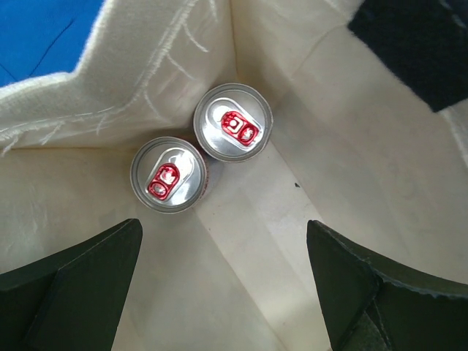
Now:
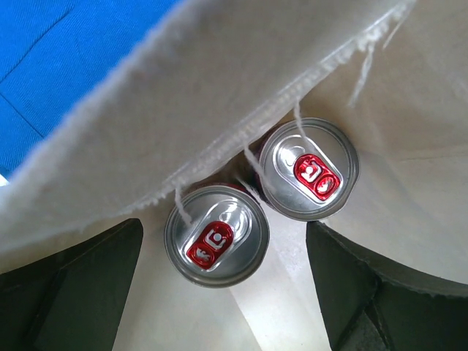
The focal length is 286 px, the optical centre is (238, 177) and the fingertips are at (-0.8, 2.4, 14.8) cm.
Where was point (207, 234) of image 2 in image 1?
[160, 173]
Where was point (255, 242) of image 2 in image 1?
[197, 177]
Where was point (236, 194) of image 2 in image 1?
[181, 143]
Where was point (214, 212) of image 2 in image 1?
[165, 157]
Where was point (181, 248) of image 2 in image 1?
[143, 186]
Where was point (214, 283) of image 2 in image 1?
[170, 210]
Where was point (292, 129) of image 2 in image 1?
[217, 94]
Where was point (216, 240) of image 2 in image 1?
[168, 178]
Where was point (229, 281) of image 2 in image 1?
[181, 208]
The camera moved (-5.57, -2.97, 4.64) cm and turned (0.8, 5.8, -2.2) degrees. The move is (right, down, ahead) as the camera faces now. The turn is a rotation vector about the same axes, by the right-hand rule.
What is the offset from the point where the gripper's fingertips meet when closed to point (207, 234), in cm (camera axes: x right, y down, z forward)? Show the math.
Same point in image 1: (160, 173)
Lens distortion: small
Corrected for the turn = (160, 173) rotated by (-0.8, -5.8, 2.2) degrees = (128, 173)
Disparity in x = 128 − 207 = -79 px
Pixels from centre = 128 − 238 = -110 px
Depth = (focal length × move right − pixels from centre × move ahead) ÷ disparity = (286 × (-5.57) − (-110) × 4.64) ÷ (-79) = (-1593.02 − (-510.4)) ÷ (-79) = -1082.62 ÷ (-79) = 13.7 cm
Right of the camera = (x − centre x) × depth ÷ focal length = (207 − 238) × 13.7 ÷ 286 = -1.5 cm
Down from the camera = (y − centre y) × depth ÷ focal length = (234 − 177) × 13.7 ÷ 286 = 2.7 cm
Offset = (right, down, depth) − fingertips = (-1.5, 2.7, 13.7) − (-0.8, 2.4, 14.8) = (-0.7, 0.3, -1.1) cm
Would the fingertips close on that exact spot? yes
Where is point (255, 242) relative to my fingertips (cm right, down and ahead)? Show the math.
Same point in image 1: (197, 177)
Lens distortion: small
Corrected for the turn = (197, 177) rotated by (-0.8, -5.8, 2.2) degrees = (167, 179)
Disparity in x = 167 − 255 = -88 px
Pixels from centre = 167 − 238 = -71 px
Depth = (focal length × move right − pixels from centre × move ahead) ÷ disparity = (286 × (-5.57) − (-71) × 4.64) ÷ (-88) = (-1593.02 − (-329.44)) ÷ (-88) = -1263.58 ÷ (-88) = 14.4 cm
Right of the camera = (x − centre x) × depth ÷ focal length = (255 − 238) × 14.4 ÷ 286 = 0.9 cm
Down from the camera = (y − centre y) × depth ÷ focal length = (242 − 177) × 14.4 ÷ 286 = 3.3 cm
Offset = (right, down, depth) − fingertips = (0.9, 3.3, 14.4) − (-0.8, 2.4, 14.8) = (1.7, 0.9, -0.4) cm
Would the fingertips close on that exact spot? yes
